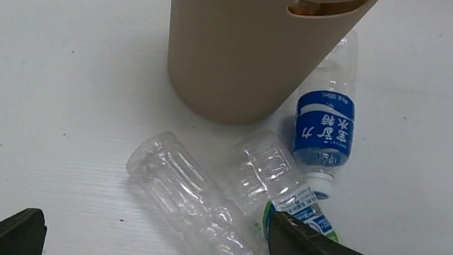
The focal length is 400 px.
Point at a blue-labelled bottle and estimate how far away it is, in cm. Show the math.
Pixel: (325, 105)
Opposite edges: (296, 111), (353, 116)
Apparent size = √((353 - 296)² + (116 - 111)²) = 57 px
Actual size ≈ 6.1 cm
Depth = focal length × actual size / apparent size = 400 × 6.1 / 57 = 42.8 cm
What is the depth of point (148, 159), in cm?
44.6
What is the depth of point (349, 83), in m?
0.51
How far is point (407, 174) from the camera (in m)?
0.48
